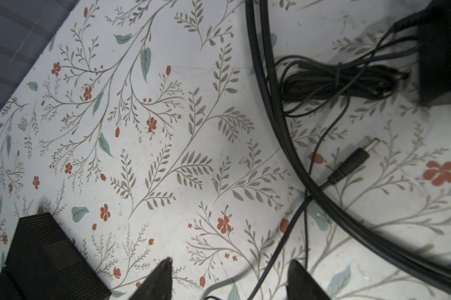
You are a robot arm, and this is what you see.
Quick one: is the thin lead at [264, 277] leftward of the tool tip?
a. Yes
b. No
b
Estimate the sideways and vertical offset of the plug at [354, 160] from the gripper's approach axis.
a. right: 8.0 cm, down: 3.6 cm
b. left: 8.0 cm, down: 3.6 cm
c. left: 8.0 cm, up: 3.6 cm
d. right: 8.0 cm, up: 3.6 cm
d
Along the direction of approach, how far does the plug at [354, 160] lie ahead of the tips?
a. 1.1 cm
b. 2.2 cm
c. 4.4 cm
c
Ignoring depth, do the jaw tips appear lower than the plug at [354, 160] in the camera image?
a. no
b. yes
b
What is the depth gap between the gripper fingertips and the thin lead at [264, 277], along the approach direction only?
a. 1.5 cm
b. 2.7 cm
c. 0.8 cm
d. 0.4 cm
b
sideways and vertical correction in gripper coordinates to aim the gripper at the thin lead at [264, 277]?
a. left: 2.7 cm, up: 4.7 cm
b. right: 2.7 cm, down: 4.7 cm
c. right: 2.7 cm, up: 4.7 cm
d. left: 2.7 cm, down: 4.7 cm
b
